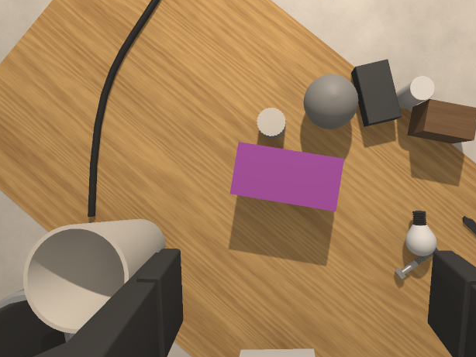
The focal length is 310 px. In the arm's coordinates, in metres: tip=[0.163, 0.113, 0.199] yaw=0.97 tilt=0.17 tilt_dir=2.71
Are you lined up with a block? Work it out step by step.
Block: at (287, 176)
Spot straight below the gripper: (292, 208)
Offset right in the image ≈ -0.005 m
Offset up in the image ≈ 0.033 m
Image right, in the arm's axes = (cos(yaw), sin(yaw)) = (cos(0.97), sin(0.97)) = (0.565, 0.825)
Image up, in the arm's axes = (-sin(yaw), cos(yaw)) = (-0.825, 0.565)
Move = offset right × image right + offset up × image up = -0.005 × (0.565, 0.825) + 0.033 × (-0.825, 0.565) = (-0.030, 0.015) m
New position = tip + move = (0.163, 0.113) + (-0.030, 0.015) = (0.133, 0.128) m
Length of the move = √((-0.030)² + 0.015²) = 0.034 m
Lined up (within 0.02 m)? 0.034 ≥ 0.02, so no
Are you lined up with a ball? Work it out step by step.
Ball: at (330, 101)
Spot straight below the gripper: (292, 208)
Offset right in the image ≈ 0.031 m
Offset up in the image ≈ 0.095 m
Image right, in the arm's axes = (cos(yaw), sin(yaw)) = (cos(0.97), sin(0.97)) = (0.565, 0.825)
Image up, in the arm's axes = (-sin(yaw), cos(yaw)) = (-0.825, 0.565)
Move = offset right × image right + offset up × image up = 0.031 × (0.565, 0.825) + 0.095 × (-0.825, 0.565) = (-0.061, 0.079) m
New position = tip + move = (0.163, 0.113) + (-0.061, 0.079) = (0.102, 0.192) m
Length of the move = √((-0.061)² + 0.079²) = 0.100 m
Lined up (within 0.02 m)? 0.100 ≥ 0.02, so no
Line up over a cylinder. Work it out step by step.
Cylinder: at (415, 92)
Spot straight below the gripper: (292, 208)
Offset right in the image ≈ 0.105 m
Offset up in the image ≈ 0.105 m
Image right, in the arm's axes = (cos(yaw), sin(yaw)) = (cos(0.97), sin(0.97)) = (0.565, 0.825)
Image up, in the arm's axes = (-sin(yaw), cos(yaw)) = (-0.825, 0.565)
Move = offset right × image right + offset up × image up = 0.105 × (0.565, 0.825) + 0.105 × (-0.825, 0.565) = (-0.027, 0.146) m
New position = tip + move = (0.163, 0.113) + (-0.027, 0.146) = (0.136, 0.259) m
Length of the move = √((-0.027)² + 0.146²) = 0.148 m
Lined up before the move (within 0.02 m)? 0.148 ≥ 0.02, so no
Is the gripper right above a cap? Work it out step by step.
Cap: at (271, 123)
Spot straight below the gripper: (292, 208)
Offset right in the image ≈ -0.019 m
Offset up in the image ≈ 0.079 m
Image right, in the arm's axes = (cos(yaw), sin(yaw)) = (cos(0.97), sin(0.97)) = (0.565, 0.825)
Image up, in the arm's axes = (-sin(yaw), cos(yaw)) = (-0.825, 0.565)
Move = offset right × image right + offset up × image up = -0.019 × (0.565, 0.825) + 0.079 × (-0.825, 0.565) = (-0.076, 0.029) m
New position = tip + move = (0.163, 0.113) + (-0.076, 0.029) = (0.087, 0.142) m
Length of the move = √((-0.076)² + 0.029²) = 0.081 m
Lined up (within 0.02 m)? 0.081 ≥ 0.02, so no
